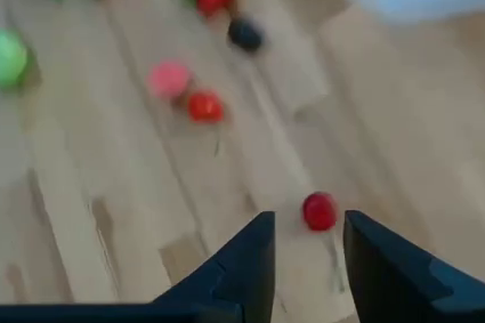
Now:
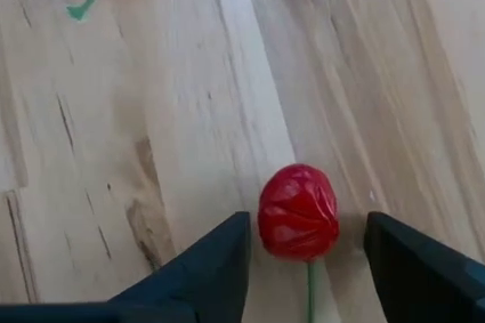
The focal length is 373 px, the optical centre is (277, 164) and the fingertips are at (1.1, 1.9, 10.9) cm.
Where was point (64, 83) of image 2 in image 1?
[209, 177]
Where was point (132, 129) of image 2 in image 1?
[242, 191]
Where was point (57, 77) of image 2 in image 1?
[206, 175]
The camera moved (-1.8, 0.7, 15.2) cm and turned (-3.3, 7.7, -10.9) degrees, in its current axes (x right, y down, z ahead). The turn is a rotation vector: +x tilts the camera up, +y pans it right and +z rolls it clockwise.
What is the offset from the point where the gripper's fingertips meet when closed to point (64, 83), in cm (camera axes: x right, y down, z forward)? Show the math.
Match in image 1: (209, 177)
Lens distortion: small
Corrected for the turn = (209, 177) rotated by (3.3, -7.7, 10.9) degrees = (157, 137)
Disparity in x = 157 - 64 = 93 px
Pixels from centre = 157 - 277 = -120 px
Depth = (focal length · move right - pixels from centre · move ahead) / disparity = (373 · (-1.8) - (-120) · 15.2) / 93 = (-671.4 - (-1824)) / 93 = 1152.6 / 93 = 12.4 cm
Right of the camera = (x - centre x) · depth / focal length = (64 - 277) · 12.4 / 373 = -7.1 cm
Down from the camera = (y - centre y) · depth / focal length = (83 - 164) · 12.4 / 373 = -2.7 cm
Offset = (right, down, depth) - fingertips = (-7.1, -2.7, 12.4) - (1.1, 1.9, 10.9) = (-8.2, -4.6, 1.5) cm
Between the fingers? no
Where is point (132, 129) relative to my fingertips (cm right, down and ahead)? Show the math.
Match in image 1: (242, 191)
Lens distortion: small
Corrected for the turn = (242, 191) rotated by (3.3, -7.7, 10.9) degrees = (188, 158)
Disparity in x = 188 - 132 = 56 px
Pixels from centre = 188 - 277 = -89 px
Depth = (focal length · move right - pixels from centre · move ahead) / disparity = (373 · (-1.8) - (-89) · 15.2) / 56 = (-671.4 - (-1352.8)) / 56 = 681.4 / 56 = 12.2 cm
Right of the camera = (x - centre x) · depth / focal length = (132 - 277) · 12.2 / 373 = -4.7 cm
Down from the camera = (y - centre y) · depth / focal length = (129 - 164) · 12.2 / 373 = -1.1 cm
Offset = (right, down, depth) - fingertips = (-4.7, -1.1, 12.2) - (1.1, 1.9, 10.9) = (-5.8, -3.0, 1.3) cm
Between the fingers? no
